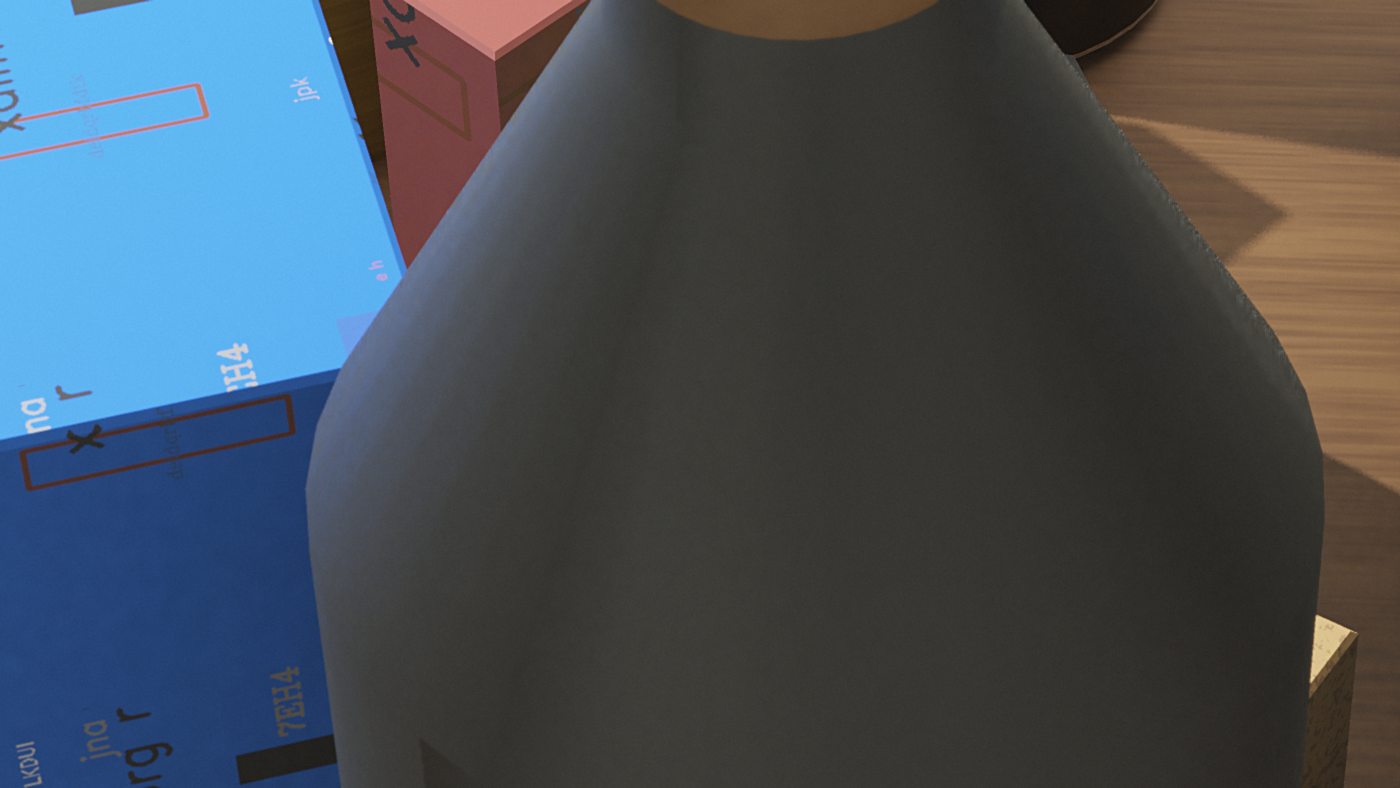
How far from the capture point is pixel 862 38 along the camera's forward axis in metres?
0.362

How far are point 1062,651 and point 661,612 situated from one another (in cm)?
3.2

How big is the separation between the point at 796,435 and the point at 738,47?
32 mm

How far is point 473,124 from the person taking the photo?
0.709 meters

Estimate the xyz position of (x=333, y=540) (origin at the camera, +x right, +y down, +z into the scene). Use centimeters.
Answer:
(-3.1, 1.2, 40.7)

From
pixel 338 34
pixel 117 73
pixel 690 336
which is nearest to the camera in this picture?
pixel 690 336

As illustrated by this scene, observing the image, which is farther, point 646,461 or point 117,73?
point 117,73

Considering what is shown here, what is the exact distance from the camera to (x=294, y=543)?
18.50 inches

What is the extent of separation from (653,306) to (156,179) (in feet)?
0.372

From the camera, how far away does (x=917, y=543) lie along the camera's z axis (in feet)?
1.240

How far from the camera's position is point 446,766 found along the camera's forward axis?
0.396 m

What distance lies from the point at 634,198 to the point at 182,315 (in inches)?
3.90

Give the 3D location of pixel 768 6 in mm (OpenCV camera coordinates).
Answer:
(5, -29, 359)

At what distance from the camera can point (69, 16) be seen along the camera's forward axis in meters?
0.493

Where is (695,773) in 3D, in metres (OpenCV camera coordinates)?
(0.000, 0.030, 0.384)

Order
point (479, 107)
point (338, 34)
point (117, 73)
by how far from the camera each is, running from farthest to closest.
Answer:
point (338, 34) > point (479, 107) > point (117, 73)

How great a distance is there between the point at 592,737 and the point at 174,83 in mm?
123

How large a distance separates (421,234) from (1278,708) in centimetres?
34.9

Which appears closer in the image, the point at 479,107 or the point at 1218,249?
the point at 479,107

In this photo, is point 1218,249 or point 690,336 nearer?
point 690,336

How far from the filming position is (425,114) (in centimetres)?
71.8

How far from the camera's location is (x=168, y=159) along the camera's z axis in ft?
1.566

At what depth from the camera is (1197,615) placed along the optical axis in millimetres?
392
